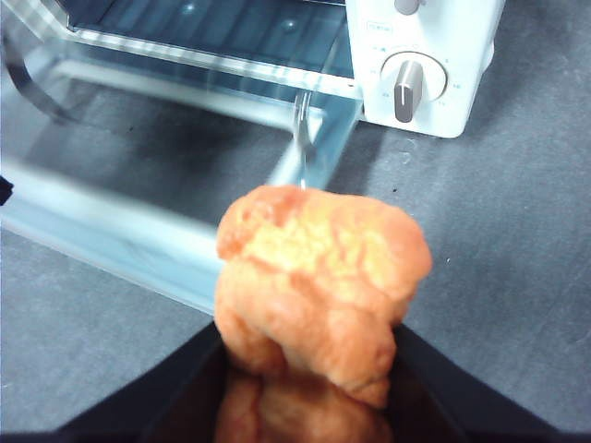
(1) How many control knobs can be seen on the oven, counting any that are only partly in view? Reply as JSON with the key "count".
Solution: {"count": 2}
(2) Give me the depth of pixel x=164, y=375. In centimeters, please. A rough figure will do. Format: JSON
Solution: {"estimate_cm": 8}
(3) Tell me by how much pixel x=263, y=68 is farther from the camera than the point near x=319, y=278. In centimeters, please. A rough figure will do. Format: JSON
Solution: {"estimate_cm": 20}
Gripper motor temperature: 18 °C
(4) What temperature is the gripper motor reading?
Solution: The gripper motor is reading 18 °C.
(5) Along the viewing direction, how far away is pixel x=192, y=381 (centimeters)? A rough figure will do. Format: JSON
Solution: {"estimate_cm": 8}
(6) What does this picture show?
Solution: A lumpy, soft-looking object is close to the camera, with a small oven behind it that has its glass door open on a dark grey surface.
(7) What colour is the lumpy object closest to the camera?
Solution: Orange
